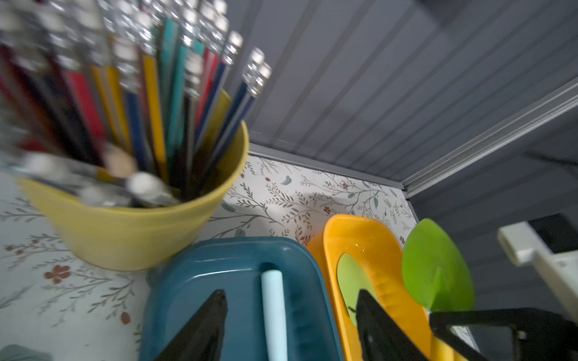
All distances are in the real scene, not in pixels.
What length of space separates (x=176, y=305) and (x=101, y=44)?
20.5 cm

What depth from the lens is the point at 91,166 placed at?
0.252 feet

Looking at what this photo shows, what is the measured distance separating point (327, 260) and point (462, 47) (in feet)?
1.145

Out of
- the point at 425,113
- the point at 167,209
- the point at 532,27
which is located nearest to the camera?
the point at 167,209

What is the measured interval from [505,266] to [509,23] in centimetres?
45.4

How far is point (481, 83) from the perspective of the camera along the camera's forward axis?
0.373 metres

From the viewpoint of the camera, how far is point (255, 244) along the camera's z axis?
21.3 cm

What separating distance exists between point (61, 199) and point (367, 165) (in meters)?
0.544

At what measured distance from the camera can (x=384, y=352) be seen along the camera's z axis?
2.68 inches

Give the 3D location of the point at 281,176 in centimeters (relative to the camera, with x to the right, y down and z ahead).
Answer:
(-1.3, -0.7, 36.5)

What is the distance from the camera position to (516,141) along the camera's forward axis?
0.473 m

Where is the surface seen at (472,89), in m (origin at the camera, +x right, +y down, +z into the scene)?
(0.334, -0.155, 0.380)

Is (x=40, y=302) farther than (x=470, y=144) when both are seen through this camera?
No

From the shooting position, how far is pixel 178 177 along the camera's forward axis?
159 mm

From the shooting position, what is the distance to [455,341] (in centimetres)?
18.1

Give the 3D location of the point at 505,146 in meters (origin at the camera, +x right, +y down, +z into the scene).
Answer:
(0.505, -0.074, 0.488)

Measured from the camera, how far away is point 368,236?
0.350 m

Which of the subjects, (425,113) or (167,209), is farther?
(425,113)

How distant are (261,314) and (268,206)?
13.4 cm

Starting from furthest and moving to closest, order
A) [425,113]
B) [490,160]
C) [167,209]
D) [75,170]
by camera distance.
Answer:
1. [490,160]
2. [425,113]
3. [167,209]
4. [75,170]

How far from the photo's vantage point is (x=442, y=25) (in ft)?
0.906

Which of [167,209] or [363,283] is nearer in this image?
[167,209]

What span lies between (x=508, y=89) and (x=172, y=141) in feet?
1.868
